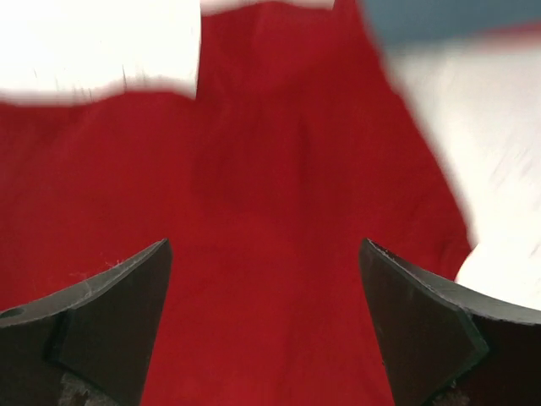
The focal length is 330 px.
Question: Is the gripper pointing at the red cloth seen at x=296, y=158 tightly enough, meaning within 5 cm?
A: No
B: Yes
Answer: A

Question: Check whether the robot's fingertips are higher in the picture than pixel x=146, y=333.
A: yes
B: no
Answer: A

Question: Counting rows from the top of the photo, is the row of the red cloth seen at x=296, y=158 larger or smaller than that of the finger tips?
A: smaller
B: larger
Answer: A

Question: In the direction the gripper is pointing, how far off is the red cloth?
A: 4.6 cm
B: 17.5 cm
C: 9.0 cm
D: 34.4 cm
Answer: B

